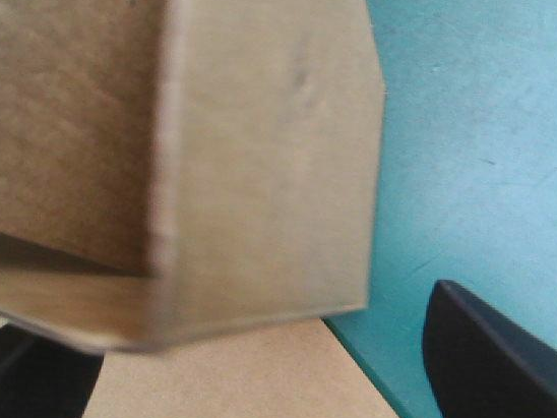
The spot at pixel [115, 368] and the spot at pixel [440, 292]: which is further from the camera?
A: the spot at pixel [115, 368]
B: the spot at pixel [440, 292]
A
The spot at pixel [547, 403] and the spot at pixel [406, 221]: which is further from the camera?
A: the spot at pixel [547, 403]
B: the spot at pixel [406, 221]
B
Any idea how far the spot at pixel [542, 88] is from the spot at pixel [506, 302]?
A: 92 millimeters
B: 55 millimeters
C: 155 millimeters
A
